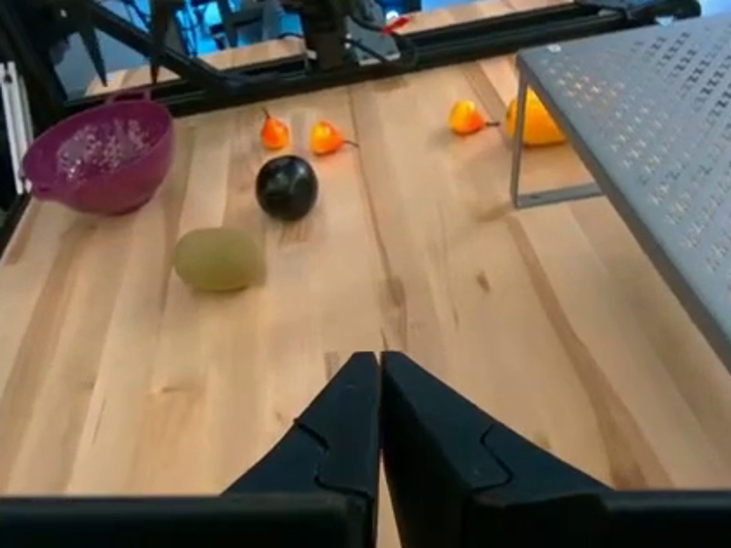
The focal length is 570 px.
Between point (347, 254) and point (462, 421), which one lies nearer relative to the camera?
point (462, 421)

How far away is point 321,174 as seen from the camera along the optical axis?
1.889 feet

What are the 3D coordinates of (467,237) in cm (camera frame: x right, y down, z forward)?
(8.4, -3.0, 48.2)

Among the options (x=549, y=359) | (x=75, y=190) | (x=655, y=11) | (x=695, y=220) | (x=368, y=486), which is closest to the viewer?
(x=368, y=486)

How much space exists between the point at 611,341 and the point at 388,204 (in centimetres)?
22.7

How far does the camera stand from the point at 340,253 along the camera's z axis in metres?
0.488

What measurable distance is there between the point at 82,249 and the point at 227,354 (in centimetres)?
22.3

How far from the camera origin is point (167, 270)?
0.499m

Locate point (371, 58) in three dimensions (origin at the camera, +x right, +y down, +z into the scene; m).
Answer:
(0.006, -0.263, 0.698)

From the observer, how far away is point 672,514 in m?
0.036

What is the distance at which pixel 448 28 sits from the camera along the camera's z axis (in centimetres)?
74.3

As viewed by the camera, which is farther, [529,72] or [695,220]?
[529,72]

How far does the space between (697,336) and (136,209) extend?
0.503m

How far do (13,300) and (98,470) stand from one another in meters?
0.224

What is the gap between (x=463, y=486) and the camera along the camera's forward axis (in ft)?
0.198

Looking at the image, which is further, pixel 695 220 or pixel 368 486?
pixel 695 220

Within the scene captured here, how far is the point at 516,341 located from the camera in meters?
0.399

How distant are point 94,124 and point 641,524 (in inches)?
25.66

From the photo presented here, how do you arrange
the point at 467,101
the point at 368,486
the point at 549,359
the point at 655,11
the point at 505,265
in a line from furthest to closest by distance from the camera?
the point at 655,11 → the point at 467,101 → the point at 505,265 → the point at 549,359 → the point at 368,486

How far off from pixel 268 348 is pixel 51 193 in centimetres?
27.2

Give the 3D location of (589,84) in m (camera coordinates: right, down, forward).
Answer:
(0.141, -0.120, 0.368)

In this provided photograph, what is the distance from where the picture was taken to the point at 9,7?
1.968 feet

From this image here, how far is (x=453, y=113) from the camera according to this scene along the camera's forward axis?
0.587m
